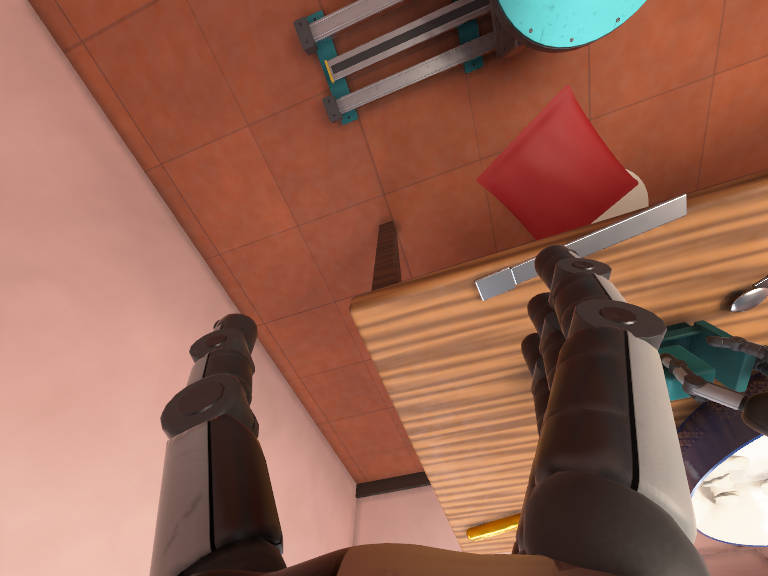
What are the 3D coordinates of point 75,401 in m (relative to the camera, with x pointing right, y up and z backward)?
(-0.760, -0.280, -0.678)

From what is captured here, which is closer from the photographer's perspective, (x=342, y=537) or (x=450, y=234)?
(x=450, y=234)

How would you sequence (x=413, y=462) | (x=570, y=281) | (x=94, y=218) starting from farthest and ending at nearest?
(x=413, y=462) > (x=94, y=218) > (x=570, y=281)

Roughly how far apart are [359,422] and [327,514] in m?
0.493

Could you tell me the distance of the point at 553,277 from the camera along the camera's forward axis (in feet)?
0.333

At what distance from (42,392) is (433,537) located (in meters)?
1.867

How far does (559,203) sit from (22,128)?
1.676m

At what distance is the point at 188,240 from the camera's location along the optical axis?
1161 millimetres

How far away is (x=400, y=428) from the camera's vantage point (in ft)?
5.564

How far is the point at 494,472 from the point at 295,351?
3.446 ft

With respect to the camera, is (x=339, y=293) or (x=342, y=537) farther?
(x=342, y=537)

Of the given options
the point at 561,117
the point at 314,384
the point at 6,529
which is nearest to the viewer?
the point at 6,529

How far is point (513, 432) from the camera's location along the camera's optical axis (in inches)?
25.39

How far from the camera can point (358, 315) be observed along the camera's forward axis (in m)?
0.506

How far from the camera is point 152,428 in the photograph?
32.38 inches

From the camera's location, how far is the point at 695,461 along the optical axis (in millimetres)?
557

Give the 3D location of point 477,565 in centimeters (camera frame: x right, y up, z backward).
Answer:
(1.0, -3.1, -3.1)

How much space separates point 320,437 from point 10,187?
5.373 feet

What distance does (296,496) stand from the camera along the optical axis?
1335mm

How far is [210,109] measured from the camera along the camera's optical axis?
96.0 cm

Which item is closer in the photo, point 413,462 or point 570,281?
point 570,281

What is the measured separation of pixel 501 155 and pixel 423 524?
2.023 metres

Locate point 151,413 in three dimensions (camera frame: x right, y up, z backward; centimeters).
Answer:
(-70.3, -38.0, -83.2)
